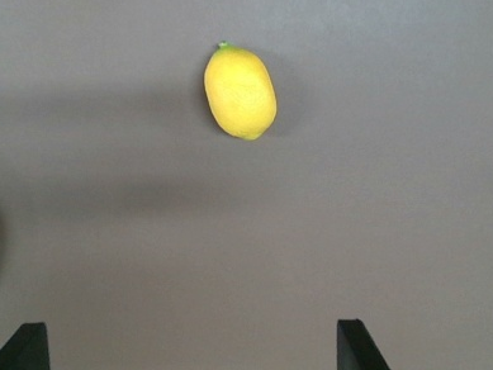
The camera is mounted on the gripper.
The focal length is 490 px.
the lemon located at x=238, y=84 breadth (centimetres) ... 6
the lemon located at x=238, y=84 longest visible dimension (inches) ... 4
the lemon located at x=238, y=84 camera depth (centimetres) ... 43
